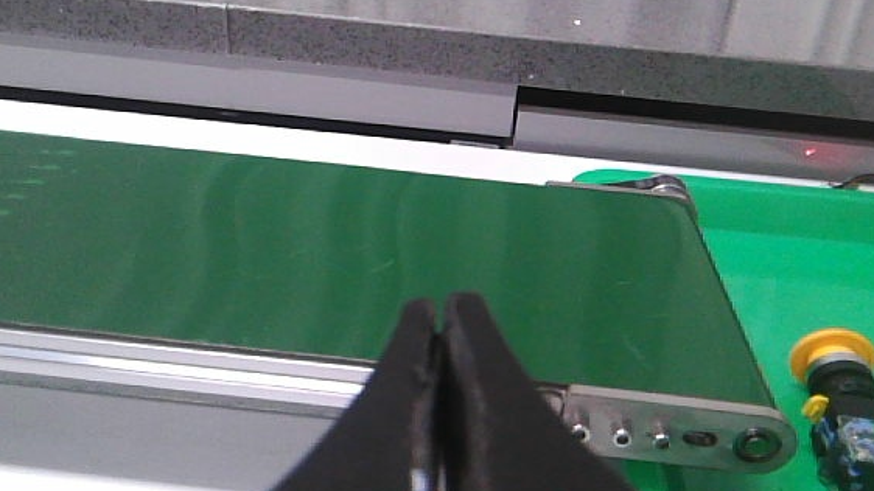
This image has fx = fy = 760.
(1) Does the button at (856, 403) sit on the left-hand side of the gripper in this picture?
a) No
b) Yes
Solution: a) No
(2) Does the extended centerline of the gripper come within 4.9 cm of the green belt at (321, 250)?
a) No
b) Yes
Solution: a) No
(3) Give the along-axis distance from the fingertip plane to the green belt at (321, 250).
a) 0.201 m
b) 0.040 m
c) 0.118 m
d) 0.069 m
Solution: a) 0.201 m
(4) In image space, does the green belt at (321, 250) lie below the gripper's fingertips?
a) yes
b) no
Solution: b) no
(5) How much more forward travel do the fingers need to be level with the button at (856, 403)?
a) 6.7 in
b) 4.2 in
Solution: a) 6.7 in
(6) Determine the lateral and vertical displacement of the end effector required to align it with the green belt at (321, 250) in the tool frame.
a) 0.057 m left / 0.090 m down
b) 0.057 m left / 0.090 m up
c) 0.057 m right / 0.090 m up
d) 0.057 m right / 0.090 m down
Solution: a) 0.057 m left / 0.090 m down
